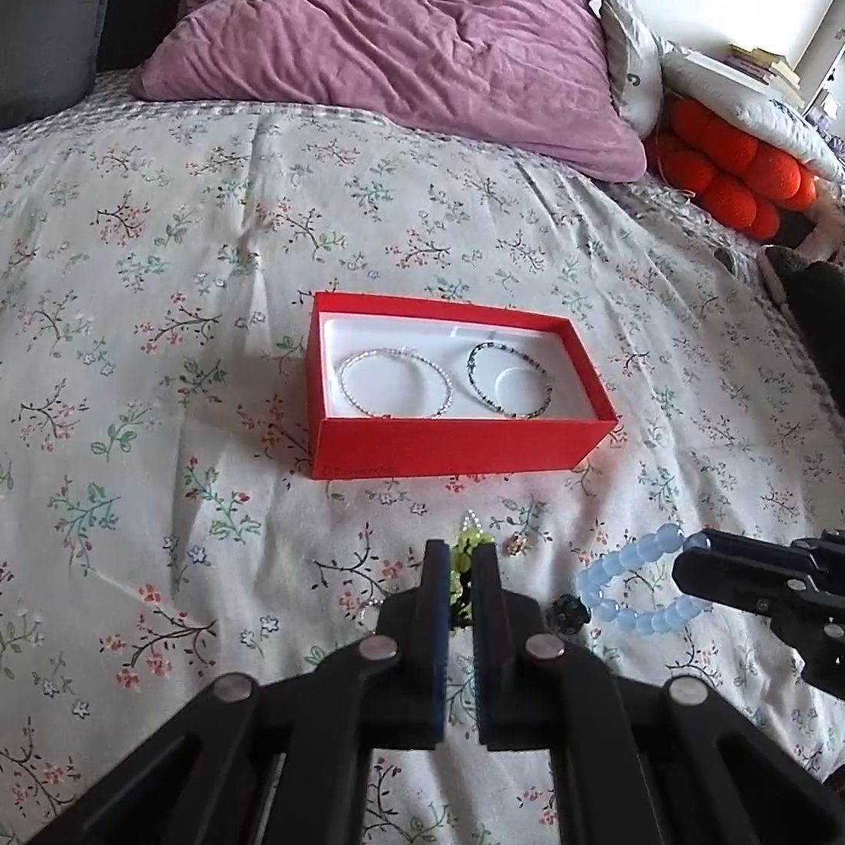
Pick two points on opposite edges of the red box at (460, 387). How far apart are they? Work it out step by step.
True size ≈ 10.9 cm
Opposite edges: (458, 303), (464, 474)
Apparent size = √((464 − 458)² + (474 − 303)²) = 171 px
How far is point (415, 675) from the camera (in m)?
0.07
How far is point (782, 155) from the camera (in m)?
0.62
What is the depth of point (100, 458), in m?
0.20
